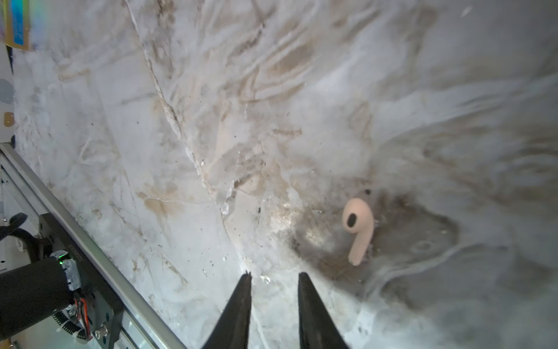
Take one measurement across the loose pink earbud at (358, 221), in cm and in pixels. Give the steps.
Real span ≈ 2.9 cm
Edge pixels: (354, 198), (364, 256)
Apparent span = √((364 − 354)² + (256 − 198)²) = 59 px
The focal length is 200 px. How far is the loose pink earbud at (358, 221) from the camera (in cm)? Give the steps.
Depth = focal length × real span / apparent span = 200 × 2.9 / 59 = 9.8 cm
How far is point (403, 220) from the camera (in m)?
0.092
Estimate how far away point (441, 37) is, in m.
0.080
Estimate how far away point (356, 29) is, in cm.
9.3
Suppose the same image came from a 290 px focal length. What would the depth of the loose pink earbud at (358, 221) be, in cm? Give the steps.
Depth = focal length × real span / apparent span = 290 × 2.9 / 59 = 14.3 cm
